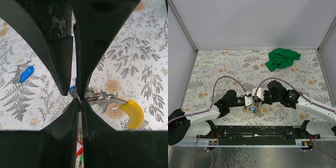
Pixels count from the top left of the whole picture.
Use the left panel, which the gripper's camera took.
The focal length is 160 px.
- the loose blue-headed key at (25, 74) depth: 37.2cm
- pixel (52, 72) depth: 11.6cm
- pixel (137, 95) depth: 27.6cm
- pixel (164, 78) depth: 27.6cm
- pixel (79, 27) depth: 6.7cm
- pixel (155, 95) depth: 26.7cm
